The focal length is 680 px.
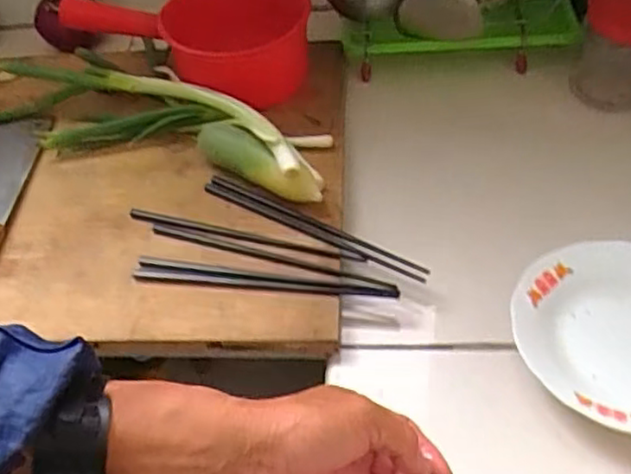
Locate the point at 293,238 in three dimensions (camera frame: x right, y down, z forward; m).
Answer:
(-0.021, 0.001, 0.627)

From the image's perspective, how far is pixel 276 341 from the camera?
567 millimetres

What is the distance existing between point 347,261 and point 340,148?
0.490ft

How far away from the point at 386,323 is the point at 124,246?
25.4cm

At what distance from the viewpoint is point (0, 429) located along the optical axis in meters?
0.329

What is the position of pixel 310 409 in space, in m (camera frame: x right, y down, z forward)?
(-0.003, 0.099, 0.392)

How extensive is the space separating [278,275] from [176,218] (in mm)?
125

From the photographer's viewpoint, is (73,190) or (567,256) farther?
(73,190)

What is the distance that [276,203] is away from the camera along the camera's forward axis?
65.3cm

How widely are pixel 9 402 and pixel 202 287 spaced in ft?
0.911

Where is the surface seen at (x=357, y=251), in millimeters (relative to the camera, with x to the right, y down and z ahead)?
(38, 13, 612)

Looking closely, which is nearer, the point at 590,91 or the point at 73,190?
the point at 73,190

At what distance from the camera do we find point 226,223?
64.7cm

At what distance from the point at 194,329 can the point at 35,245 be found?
0.194 metres

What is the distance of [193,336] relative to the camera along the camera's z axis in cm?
57.5

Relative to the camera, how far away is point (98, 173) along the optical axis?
70.8cm

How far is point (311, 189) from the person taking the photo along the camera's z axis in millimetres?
631

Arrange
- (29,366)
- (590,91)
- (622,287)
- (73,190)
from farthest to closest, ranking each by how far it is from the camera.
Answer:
(590,91)
(73,190)
(622,287)
(29,366)

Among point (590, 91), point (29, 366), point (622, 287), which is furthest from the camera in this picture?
point (590, 91)

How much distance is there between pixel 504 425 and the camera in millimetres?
520

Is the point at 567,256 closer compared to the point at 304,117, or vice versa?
the point at 567,256

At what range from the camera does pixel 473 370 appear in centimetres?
55.4

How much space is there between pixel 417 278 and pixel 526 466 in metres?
0.173
